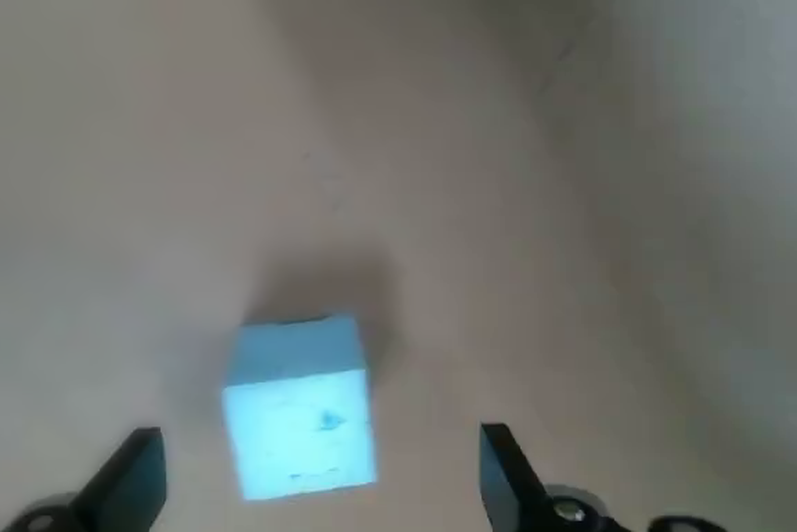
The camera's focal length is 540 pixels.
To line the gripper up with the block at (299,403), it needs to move 0.016 m left.
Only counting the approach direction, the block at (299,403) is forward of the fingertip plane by 0.076 m.
